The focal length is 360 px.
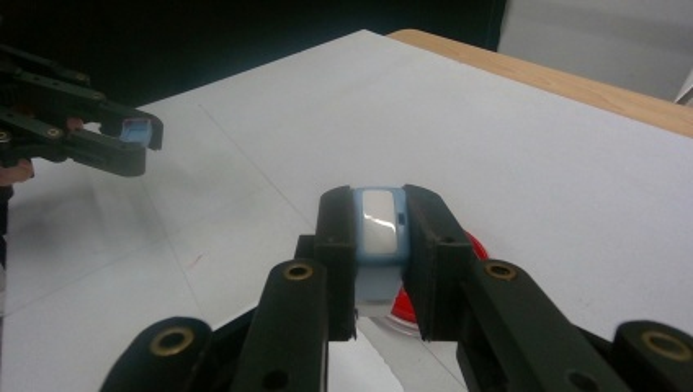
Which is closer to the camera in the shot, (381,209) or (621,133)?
(381,209)

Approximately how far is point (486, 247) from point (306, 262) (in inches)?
7.59

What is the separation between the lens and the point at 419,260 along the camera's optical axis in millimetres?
80

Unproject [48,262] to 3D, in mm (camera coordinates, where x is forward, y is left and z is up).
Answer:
(262, 221, -50)

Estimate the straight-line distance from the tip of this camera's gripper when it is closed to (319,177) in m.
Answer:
0.20

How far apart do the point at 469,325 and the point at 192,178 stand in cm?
30.2

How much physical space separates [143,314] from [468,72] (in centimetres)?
40.8

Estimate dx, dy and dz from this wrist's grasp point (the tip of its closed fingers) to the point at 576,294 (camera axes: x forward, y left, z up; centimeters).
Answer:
(9.1, -12.4, -5.1)

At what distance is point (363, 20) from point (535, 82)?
54.9 centimetres

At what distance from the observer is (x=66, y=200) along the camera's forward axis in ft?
1.03

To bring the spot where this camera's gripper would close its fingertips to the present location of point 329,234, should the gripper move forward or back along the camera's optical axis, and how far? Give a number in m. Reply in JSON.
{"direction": "back", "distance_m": 0.035}

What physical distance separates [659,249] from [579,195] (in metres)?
0.06

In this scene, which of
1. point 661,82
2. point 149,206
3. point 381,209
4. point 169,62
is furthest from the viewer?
point 661,82

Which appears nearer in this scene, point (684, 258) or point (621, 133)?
point (684, 258)

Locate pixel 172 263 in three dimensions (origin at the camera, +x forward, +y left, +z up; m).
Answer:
(0.250, 0.123, -0.048)

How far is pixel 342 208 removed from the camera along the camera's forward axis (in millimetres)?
89

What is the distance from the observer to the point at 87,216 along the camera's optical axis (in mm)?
297

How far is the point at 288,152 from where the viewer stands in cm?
33.8

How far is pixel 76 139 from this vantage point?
0.20 metres

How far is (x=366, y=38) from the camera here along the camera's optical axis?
535 millimetres

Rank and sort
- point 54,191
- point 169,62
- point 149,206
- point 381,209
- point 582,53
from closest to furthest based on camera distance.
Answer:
1. point 381,209
2. point 149,206
3. point 54,191
4. point 169,62
5. point 582,53

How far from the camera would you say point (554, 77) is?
17.19 inches

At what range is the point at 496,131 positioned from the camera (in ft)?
1.08

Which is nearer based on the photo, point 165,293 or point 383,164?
point 165,293

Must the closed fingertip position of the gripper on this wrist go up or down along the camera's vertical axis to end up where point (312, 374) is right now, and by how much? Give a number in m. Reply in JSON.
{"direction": "down", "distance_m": 0.017}

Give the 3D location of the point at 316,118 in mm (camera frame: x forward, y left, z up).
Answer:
(378, 31, 82)

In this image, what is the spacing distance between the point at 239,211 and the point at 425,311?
0.23 metres
